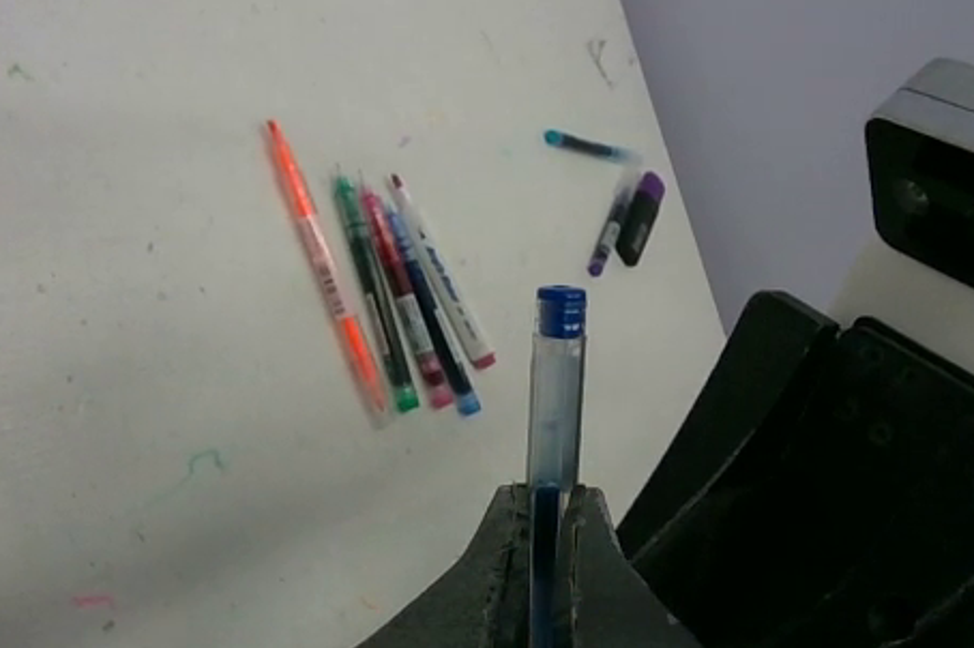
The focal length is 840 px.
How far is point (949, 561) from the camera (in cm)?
16.7
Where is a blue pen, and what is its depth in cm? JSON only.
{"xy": [466, 404], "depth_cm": 43.8}
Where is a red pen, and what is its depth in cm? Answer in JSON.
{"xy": [380, 234], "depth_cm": 41.2}
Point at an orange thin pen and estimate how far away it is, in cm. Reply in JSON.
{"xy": [301, 202], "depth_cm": 37.3}
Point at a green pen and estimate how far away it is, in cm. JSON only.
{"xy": [387, 335], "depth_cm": 39.8}
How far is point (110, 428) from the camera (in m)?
0.279
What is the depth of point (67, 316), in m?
0.276
